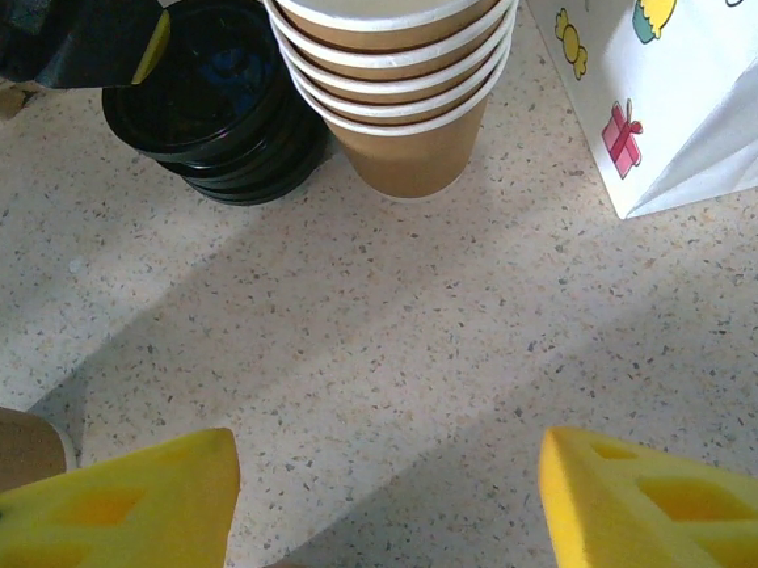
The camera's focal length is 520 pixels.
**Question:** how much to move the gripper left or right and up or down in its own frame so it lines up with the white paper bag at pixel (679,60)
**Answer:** Go 0.107 meters to the right and 0.057 meters up.

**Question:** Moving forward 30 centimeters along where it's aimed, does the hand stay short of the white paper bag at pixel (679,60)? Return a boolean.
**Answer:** false

